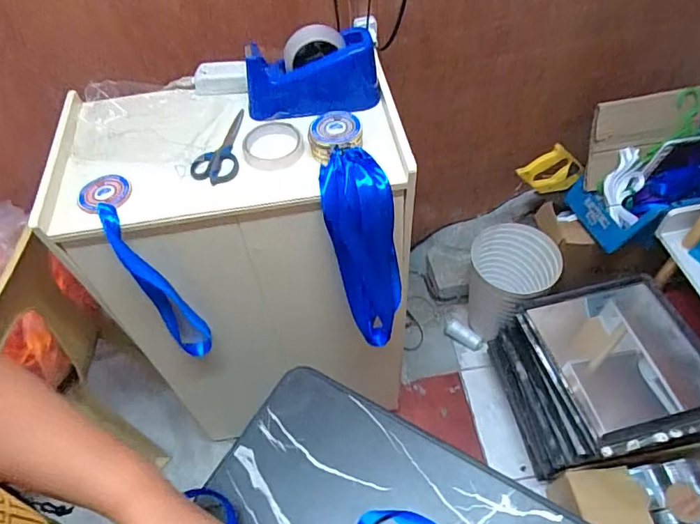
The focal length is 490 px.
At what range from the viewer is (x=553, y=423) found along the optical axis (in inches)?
42.07

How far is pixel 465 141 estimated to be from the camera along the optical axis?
1.305 metres

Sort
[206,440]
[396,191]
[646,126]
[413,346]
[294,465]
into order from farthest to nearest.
[413,346] → [206,440] → [646,126] → [396,191] → [294,465]

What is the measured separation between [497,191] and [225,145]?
37.37 inches

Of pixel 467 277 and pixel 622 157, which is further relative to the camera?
pixel 467 277

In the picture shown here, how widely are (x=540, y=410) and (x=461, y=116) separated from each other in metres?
0.733

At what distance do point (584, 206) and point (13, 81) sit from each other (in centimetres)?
139.4

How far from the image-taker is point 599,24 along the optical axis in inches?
47.63

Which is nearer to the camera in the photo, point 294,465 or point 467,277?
point 294,465

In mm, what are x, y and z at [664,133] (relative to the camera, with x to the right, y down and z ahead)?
(754, -309, 1174)

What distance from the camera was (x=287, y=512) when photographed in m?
0.560

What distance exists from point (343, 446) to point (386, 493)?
75 mm

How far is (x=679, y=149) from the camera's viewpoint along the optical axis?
3.812ft

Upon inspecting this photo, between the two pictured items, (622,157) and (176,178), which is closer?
(176,178)

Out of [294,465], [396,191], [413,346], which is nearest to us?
[294,465]

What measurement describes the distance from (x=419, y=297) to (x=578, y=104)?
0.705 m

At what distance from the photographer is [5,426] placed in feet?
1.222

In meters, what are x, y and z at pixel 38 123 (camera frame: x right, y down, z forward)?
(-0.758, -0.338, 1.195)

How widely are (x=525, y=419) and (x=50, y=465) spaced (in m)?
1.061

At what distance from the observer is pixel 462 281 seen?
1.468 metres

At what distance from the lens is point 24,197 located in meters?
1.277

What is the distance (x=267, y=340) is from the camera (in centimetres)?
100.0

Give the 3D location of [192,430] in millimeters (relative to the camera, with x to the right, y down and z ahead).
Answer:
(-417, 446, 1296)
